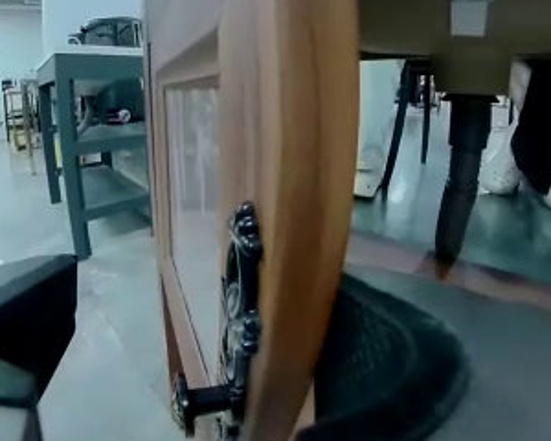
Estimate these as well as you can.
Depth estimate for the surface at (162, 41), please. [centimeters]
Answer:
Close to 20.7 centimeters.
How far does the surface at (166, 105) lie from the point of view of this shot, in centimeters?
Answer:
25.1 centimeters.
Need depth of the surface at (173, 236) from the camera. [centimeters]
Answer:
32.0 centimeters or so.
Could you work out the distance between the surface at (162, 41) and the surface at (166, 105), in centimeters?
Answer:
It's about 6.9 centimeters.
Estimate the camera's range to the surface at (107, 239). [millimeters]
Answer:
1016 millimeters from the camera.
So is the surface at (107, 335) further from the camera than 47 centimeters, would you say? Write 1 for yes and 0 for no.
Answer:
1
